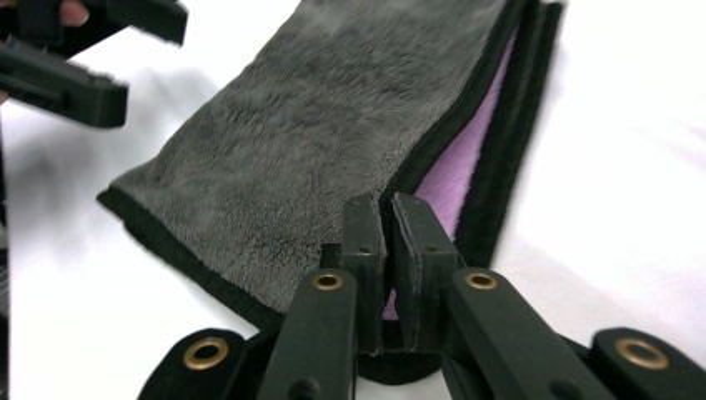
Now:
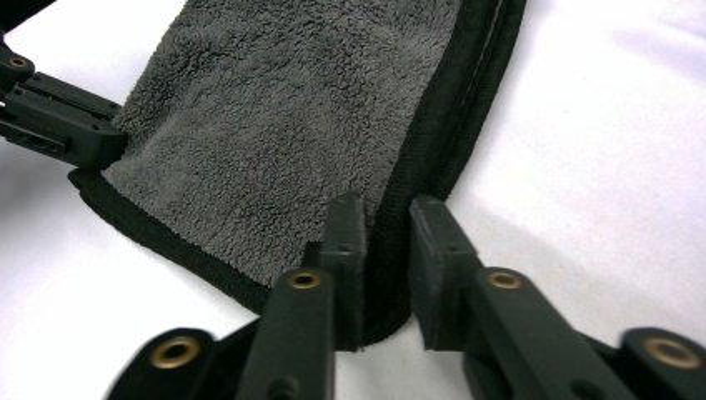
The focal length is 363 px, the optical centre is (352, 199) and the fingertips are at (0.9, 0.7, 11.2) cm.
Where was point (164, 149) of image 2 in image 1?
[198, 188]
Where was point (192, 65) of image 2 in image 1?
[232, 120]
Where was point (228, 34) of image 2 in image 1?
[267, 94]
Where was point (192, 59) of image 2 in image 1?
[234, 115]
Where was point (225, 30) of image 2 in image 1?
[265, 92]
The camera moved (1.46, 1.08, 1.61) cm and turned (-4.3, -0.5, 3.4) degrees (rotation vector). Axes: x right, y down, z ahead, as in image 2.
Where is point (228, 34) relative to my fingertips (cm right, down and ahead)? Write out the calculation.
In image 1: (267, 94)
Lens distortion: small
Corrected for the turn = (267, 94) rotated by (4.3, 0.5, -3.4) degrees = (261, 69)
Shift in y = 69 − 34 = 35 px
Pixels from centre = 69 − 199 = -130 px
Depth = (focal length × move down − pixels from centre × move ahead) / shift = (363 × 1.08 − (-130) × 1.61) / 35 = (392.04 − (-209.3)) / 35 = 601.34 / 35 = 17.2 cm
Right of the camera = (x − centre x) × depth / focal length = (228 − 352) × 17.2 / 363 = -5.9 cm
Down from the camera = (y − centre y) × depth / focal length = (34 − 199) × 17.2 / 363 = -7.8 cm
From the fingertips = (right, down, depth) − fingertips = (-5.9, -7.8, 17.2) − (0.9, 0.7, 11.2) = (-6.8, -8.5, 6.0) cm
Is that point where the fingertips would close? no
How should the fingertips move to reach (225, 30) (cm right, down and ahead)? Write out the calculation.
In image 1: (265, 92)
Lens distortion: small
Corrected for the turn = (265, 92) rotated by (4.3, 0.5, -3.4) degrees = (259, 67)
Shift in y = 67 − 30 = 37 px
Pixels from centre = 67 − 199 = -132 px
Depth = (focal length × move down − pixels from centre × move ahead) / shift = (363 × 1.08 − (-132) × 1.61) / 37 = (392.04 − (-212.52)) / 37 = 604.56 / 37 = 16.3 cm
Right of the camera = (x − centre x) × depth / focal length = (225 − 352) × 16.3 / 363 = -5.7 cm
Down from the camera = (y − centre y) × depth / focal length = (30 − 199) × 16.3 / 363 = -7.6 cm
From the fingertips = (right, down, depth) − fingertips = (-5.7, -7.6, 16.3) − (0.9, 0.7, 11.2) = (-6.6, -8.3, 5.1) cm
Is that point where the fingertips would close? no
